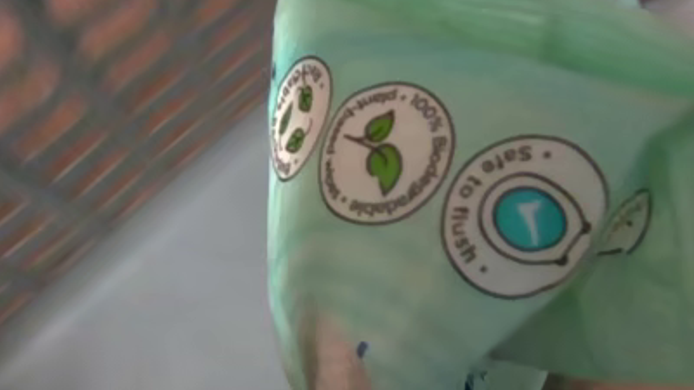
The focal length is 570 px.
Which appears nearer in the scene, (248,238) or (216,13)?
(216,13)

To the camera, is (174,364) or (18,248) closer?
(18,248)

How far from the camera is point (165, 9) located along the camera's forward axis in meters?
0.18

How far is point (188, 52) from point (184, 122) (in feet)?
0.15

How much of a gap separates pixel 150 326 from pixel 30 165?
121 millimetres

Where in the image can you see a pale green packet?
(512, 195)

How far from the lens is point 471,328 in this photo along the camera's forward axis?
79mm

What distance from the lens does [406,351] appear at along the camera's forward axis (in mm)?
78

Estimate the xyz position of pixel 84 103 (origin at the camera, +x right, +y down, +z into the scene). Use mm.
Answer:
(-85, -30, 188)

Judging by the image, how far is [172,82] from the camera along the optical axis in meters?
0.22

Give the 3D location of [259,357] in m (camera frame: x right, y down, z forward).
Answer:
(-0.045, 0.084, 0.291)

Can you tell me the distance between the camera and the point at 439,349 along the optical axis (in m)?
0.08

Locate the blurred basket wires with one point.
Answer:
[26,123]

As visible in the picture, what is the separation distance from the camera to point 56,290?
0.28 meters

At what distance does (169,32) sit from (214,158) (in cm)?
11.4

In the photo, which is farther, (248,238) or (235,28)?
(248,238)

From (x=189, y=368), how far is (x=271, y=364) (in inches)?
1.60

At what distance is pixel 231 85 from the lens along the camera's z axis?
10.38 inches

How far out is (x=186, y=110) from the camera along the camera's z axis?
246mm
